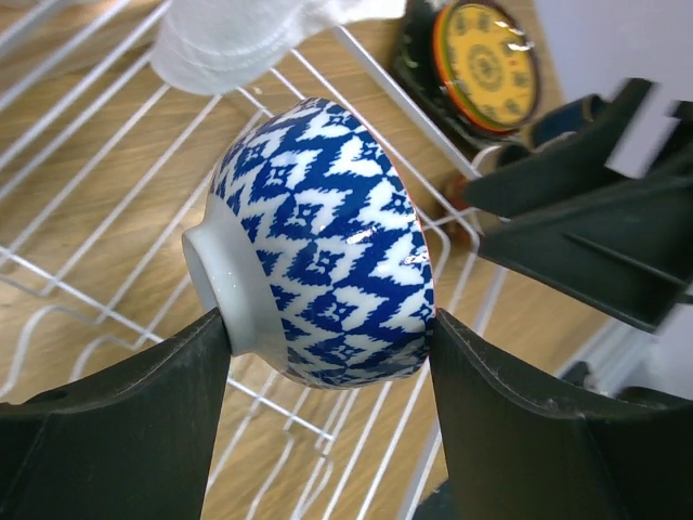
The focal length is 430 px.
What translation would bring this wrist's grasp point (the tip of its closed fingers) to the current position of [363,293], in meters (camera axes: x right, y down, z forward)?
(0.010, -0.011, -0.029)

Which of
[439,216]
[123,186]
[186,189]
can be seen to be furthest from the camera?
[439,216]

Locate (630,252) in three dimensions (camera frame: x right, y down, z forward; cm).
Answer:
(11.9, -0.5, 17.8)

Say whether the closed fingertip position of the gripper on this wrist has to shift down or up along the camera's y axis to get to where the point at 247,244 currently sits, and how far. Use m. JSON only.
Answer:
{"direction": "up", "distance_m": 0.025}

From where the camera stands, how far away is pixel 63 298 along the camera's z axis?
268 millimetres

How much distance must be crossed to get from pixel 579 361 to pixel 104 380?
621mm

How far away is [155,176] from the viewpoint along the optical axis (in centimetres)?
30.5

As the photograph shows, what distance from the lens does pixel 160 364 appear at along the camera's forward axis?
0.09 m

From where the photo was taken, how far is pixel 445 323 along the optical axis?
0.413 ft

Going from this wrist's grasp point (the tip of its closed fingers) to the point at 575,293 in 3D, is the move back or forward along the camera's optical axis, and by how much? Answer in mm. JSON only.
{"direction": "forward", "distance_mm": 38}

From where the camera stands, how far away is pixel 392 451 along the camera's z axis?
0.39 m

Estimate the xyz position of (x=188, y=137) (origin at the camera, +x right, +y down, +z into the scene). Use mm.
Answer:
(-122, -98, 321)

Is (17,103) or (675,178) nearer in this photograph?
(675,178)

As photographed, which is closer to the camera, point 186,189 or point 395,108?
point 186,189

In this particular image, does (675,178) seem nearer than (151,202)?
Yes

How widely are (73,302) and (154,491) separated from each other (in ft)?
0.83

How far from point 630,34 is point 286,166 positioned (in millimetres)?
664

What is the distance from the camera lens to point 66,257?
27.1cm

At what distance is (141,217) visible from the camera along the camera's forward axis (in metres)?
0.30

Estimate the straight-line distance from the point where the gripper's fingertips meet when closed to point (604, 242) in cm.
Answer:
12.2

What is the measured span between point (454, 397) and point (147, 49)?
34.2cm

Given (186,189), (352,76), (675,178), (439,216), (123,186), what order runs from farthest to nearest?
(439,216)
(352,76)
(186,189)
(123,186)
(675,178)

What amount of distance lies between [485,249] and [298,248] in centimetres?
10.3

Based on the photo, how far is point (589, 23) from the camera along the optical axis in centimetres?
60.1

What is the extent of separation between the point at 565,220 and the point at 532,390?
0.405 ft

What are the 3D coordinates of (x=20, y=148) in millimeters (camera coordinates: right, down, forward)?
(-206, -73, 263)

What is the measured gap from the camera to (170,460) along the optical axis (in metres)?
0.06
